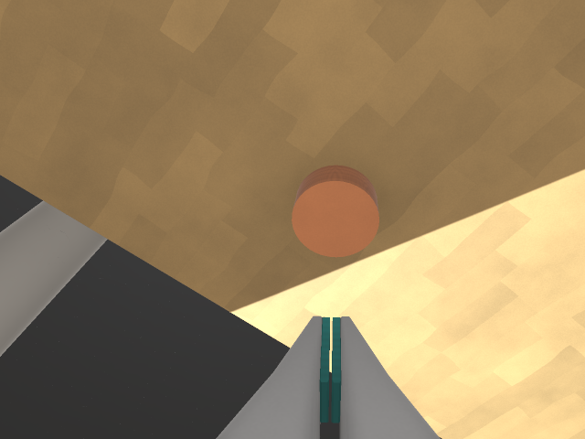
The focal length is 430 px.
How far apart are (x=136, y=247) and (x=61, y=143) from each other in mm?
75

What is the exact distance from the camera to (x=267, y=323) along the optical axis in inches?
12.06

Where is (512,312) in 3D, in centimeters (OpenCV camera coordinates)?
(14.6, 6.2, 27.8)

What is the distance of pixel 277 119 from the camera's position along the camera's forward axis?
0.23 metres

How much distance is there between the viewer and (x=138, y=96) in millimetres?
236

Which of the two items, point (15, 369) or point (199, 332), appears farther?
point (15, 369)

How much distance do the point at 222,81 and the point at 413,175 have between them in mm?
114

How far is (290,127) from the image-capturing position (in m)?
0.23

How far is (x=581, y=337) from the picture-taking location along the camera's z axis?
0.28 metres

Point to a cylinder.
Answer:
(335, 211)

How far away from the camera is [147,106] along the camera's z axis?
0.783 feet

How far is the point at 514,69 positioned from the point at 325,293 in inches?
6.72

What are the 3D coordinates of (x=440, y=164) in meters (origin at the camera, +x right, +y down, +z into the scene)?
(0.082, -0.031, 0.234)

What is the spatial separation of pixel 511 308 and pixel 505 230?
2.42 inches

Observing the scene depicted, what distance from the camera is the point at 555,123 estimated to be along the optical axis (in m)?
0.22

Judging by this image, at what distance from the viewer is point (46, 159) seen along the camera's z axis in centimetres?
26.2
